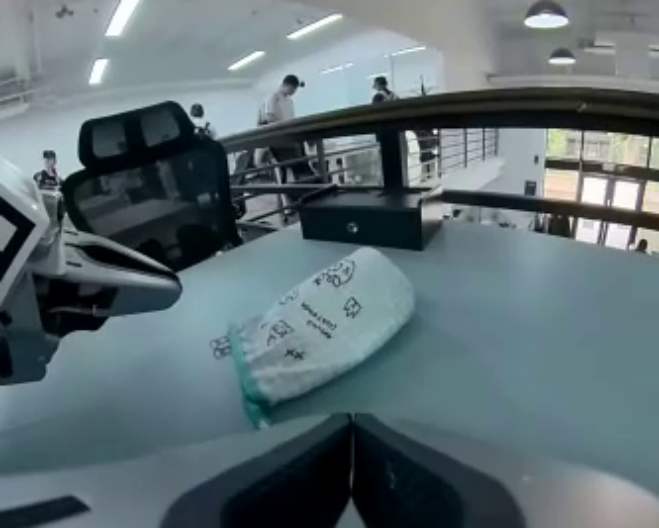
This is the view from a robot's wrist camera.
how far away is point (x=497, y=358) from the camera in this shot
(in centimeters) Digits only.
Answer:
24.2
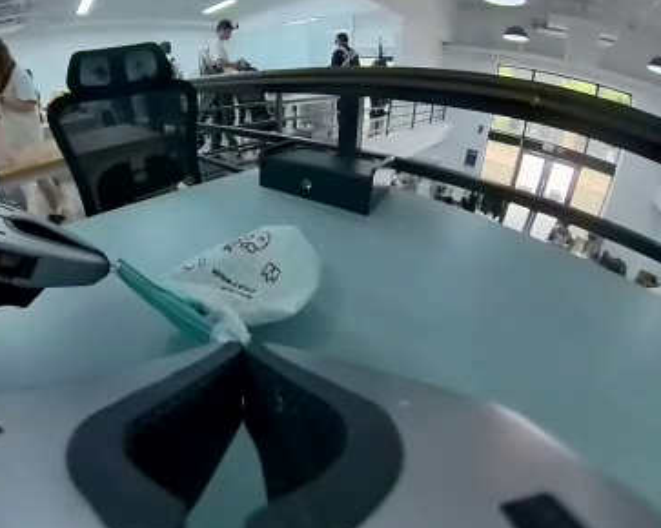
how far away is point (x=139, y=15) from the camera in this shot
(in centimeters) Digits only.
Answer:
273.3
